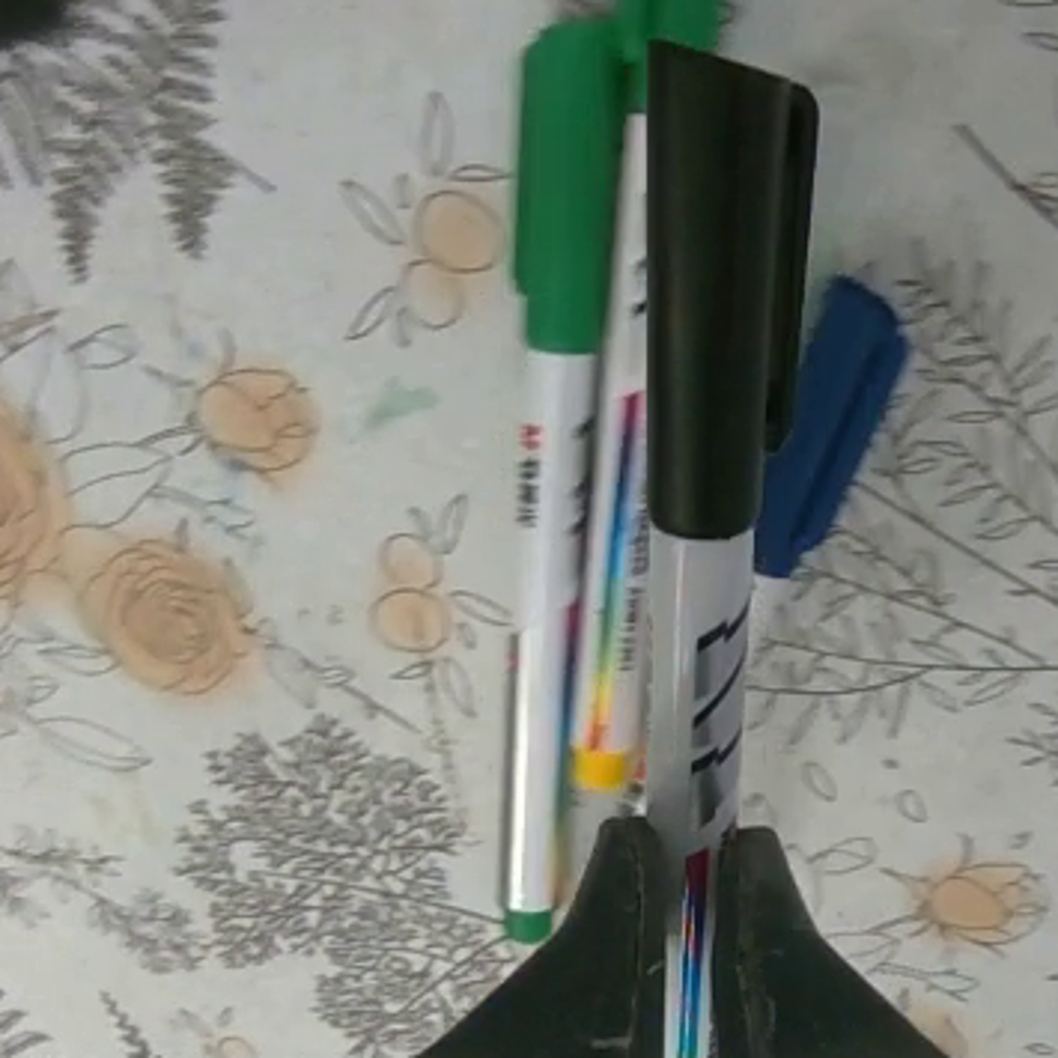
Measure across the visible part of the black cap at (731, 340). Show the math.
True span ~ 4.0 cm
Endpoints: (731, 64), (731, 534)
Span in pixels = 534 - 64 = 470 px
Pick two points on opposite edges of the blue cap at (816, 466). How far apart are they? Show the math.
True span ~ 4.1 cm
Endpoints: (776, 576), (878, 296)
Span in pixels = sqrt((878 - 776)**2 + (576 - 296)**2) = 298 px
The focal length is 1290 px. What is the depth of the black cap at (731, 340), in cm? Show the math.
Distance = focal length * true span / span in pixels = 1290 * 4.0 / 470 = 11.0 cm
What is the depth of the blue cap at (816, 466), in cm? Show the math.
Distance = focal length * true span / span in pixels = 1290 * 4.1 / 298 = 17.7 cm
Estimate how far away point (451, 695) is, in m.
0.213
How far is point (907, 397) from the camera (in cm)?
18.4
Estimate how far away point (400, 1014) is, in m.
0.241
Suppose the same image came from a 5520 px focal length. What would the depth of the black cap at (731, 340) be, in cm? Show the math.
Distance = focal length * true span / span in pixels = 5520 * 4.0 / 470 = 47.0 cm
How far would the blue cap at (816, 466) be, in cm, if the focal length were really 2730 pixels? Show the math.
Distance = focal length * true span / span in pixels = 2730 * 4.1 / 298 = 37.6 cm
